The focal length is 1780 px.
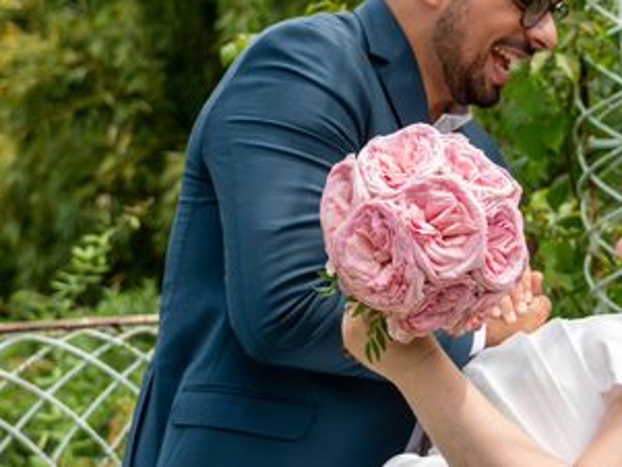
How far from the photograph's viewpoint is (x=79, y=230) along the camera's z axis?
969 centimetres

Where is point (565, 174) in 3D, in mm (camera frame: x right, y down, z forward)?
(633, -146, 4404)

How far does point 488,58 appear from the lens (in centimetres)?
267

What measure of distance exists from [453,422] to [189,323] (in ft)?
1.74

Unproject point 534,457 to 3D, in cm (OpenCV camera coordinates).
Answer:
(27, 27, 218)

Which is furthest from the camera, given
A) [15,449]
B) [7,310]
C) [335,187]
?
[7,310]

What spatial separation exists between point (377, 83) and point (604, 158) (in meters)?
1.43

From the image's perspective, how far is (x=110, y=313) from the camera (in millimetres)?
7029

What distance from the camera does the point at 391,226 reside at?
1969 millimetres

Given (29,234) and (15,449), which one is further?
(29,234)

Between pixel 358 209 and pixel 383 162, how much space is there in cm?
8

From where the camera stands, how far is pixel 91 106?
993 cm

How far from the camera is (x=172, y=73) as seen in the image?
9941 mm

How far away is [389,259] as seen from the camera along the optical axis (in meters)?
1.99

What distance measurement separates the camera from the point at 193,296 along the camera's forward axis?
2541 mm

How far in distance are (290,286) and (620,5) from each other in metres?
1.89

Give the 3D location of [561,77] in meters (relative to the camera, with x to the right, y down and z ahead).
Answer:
(0.56, -0.35, 3.95)

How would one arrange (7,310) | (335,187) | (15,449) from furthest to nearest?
(7,310) > (15,449) > (335,187)

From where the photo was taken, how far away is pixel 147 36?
31.8 ft

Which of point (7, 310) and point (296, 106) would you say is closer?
point (296, 106)

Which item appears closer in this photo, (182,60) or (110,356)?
(110,356)

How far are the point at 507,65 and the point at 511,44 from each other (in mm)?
49

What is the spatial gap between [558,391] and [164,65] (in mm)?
7643
